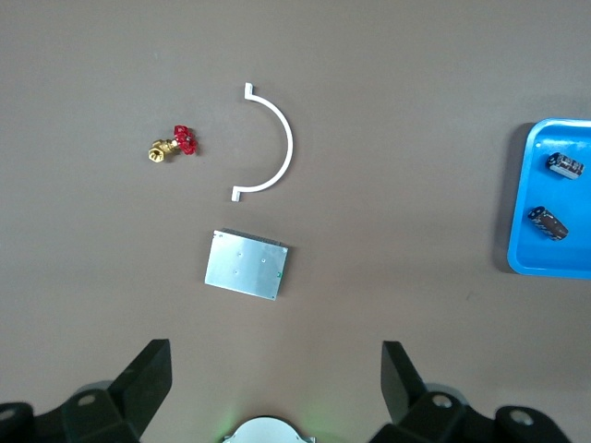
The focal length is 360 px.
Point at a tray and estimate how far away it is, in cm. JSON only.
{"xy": [521, 249], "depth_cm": 63.9}
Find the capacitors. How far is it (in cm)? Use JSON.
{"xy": [548, 223], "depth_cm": 60.6}
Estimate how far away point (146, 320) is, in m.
0.688
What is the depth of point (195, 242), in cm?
65.8
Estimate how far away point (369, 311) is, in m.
0.671
